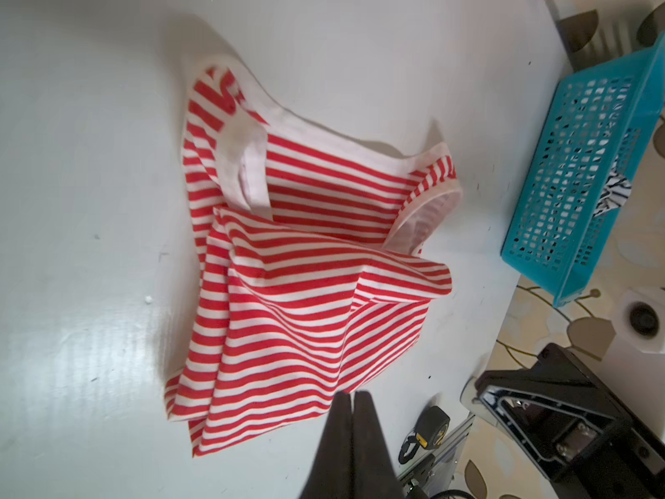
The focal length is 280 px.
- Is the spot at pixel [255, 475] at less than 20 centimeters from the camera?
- no
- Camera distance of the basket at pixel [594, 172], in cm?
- approximately 35.1 centimeters
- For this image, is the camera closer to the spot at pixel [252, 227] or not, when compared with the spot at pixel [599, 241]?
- yes
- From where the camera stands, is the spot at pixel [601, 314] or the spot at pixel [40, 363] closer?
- the spot at pixel [40, 363]
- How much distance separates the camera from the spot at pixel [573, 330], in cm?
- approximately 55.9 centimeters
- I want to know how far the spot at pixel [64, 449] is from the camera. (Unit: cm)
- approximately 16.6 centimeters
